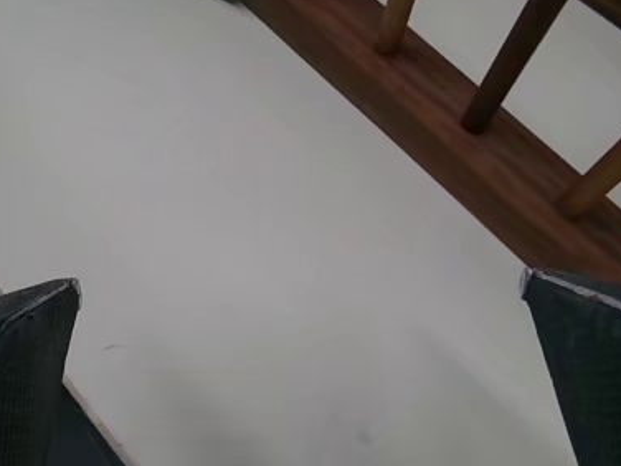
**Looking at this photo, what's the depth of the surface at (0,174) (m)?**
0.206 m

**So how far away from us is the surface at (296,177) in this picture (m)?**
0.215 m

**What's the 3D distance the surface at (296,177) to the surface at (0,174) (m)?**
0.098 m

**depth from camera for the surface at (595,204)
I need it in m.**
0.189 m

**I want to know how far the surface at (192,367) is from the camera. I need it in m.**
0.189 m

**how far is the surface at (192,367) from the surface at (152,370) in real life
I need it in m.**
0.012 m

**So how far away from us is the surface at (152,370) in this picture (m)?**
0.187 m

**Is the surface at (597,374) in front of the surface at (94,136), as seen from the camera?**
yes

